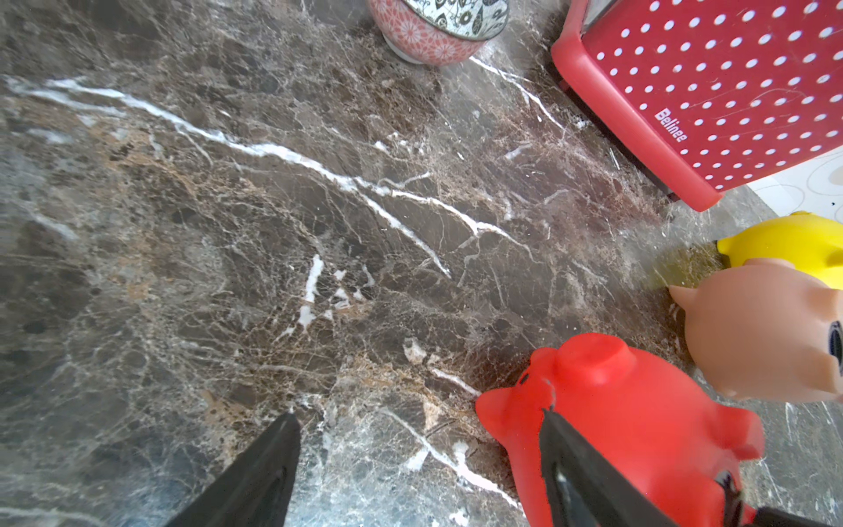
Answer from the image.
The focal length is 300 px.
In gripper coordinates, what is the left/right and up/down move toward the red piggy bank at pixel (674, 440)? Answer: 10.3 centimeters to the right / 2.4 centimeters down
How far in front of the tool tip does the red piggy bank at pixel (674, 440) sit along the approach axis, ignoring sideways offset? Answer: 1.3 centimeters
